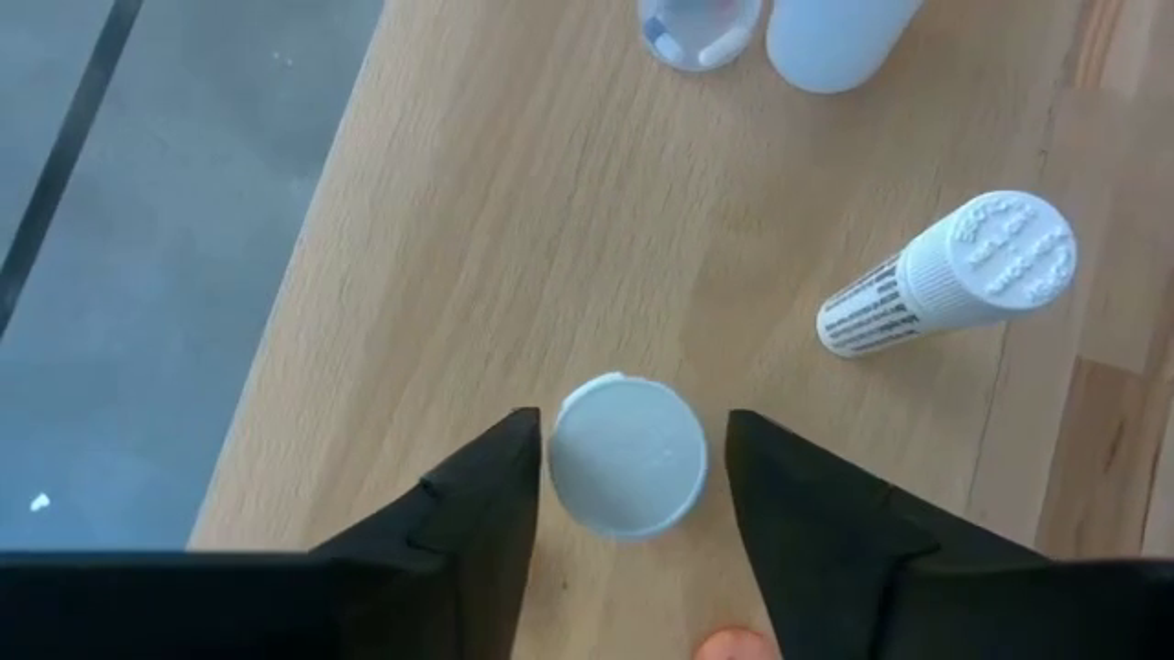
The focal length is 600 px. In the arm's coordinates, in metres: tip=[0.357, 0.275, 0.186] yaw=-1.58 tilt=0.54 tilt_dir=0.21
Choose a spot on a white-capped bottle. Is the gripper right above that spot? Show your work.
White-capped bottle: at (626, 455)
Where the gripper would land: (645, 438)
Gap right in the image ≈ -0.003 m
Gap up in the image ≈ -0.002 m
Image right, in the arm's axes = (cos(yaw), sin(yaw)) = (cos(-1.58), sin(-1.58)) = (-0.009, -1.000)
Image up, in the arm's axes = (-sin(yaw), cos(yaw)) = (1.000, -0.009)
Move = gap right × image right + gap up × image up = -0.003 × (-0.009, -1.000) + (-0.002) × (1.000, -0.009) = (-0.002, 0.003) m
Goal = tip + move = (0.357, 0.275) + (-0.002, 0.003) = (0.355, 0.278) m
Distance to move = √((-0.002)² + 0.003²) = 0.004 m
Lined up (within 0.02 m)? 0.004 < 0.02, so yes
